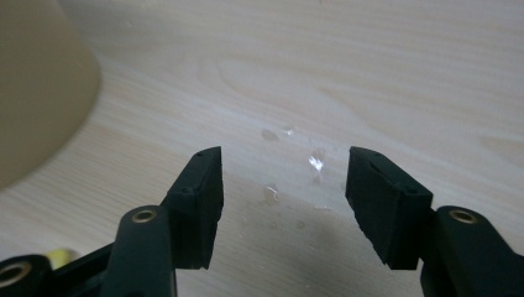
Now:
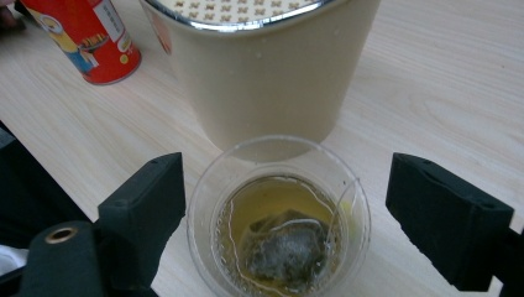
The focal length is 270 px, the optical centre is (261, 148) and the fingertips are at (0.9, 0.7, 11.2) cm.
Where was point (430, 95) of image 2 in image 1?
[228, 53]
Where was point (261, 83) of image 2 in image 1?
out of view
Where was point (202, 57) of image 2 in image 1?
out of view
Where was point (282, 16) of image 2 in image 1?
out of view
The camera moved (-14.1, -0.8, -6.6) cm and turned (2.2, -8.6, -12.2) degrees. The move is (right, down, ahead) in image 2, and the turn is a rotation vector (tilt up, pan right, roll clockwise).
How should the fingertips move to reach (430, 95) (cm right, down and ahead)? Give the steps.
In image 1: (228, 53)
Lens distortion: small
With the camera's turn undone = (228, 53) rotated by (-2.2, 8.6, 12.2) degrees = (288, 64)
Shift in x = 288 - 430 = -142 px
Pixels from centre = 288 - 261 = 27 px
Depth = (focal length * move right - pixels from centre * move ahead) / shift = (270 * (-14.1) - 27 * (-6.6)) / (-142) = (-3807 - (-178.2)) / (-142) = -3628.8 / (-142) = 25.6 cm
Right of the camera ~ 16.2 cm
Down from the camera ~ -5.0 cm
Offset = (right, down, depth) - fingertips = (16.2, -5.0, 25.6) - (0.9, 0.7, 11.2) = (15.3, -5.7, 14.4) cm
Between the fingers? no
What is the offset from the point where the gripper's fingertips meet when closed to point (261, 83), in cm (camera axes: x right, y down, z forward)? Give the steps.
In image 1: out of view, so can't triangulate
Depth ~ 14.7 cm
Right of the camera = (x - centre x) * depth / focal length = (261 - 261) * 14.7 / 270 = 0.0 cm
Down from the camera = (y - centre y) * depth / focal length = (83 - 148) * 14.7 / 270 = -3.5 cm
Offset = (right, down, depth) - fingertips = (0.0, -3.5, 14.7) - (0.9, 0.7, 11.2) = (-0.9, -4.2, 3.5) cm
Between the fingers? no
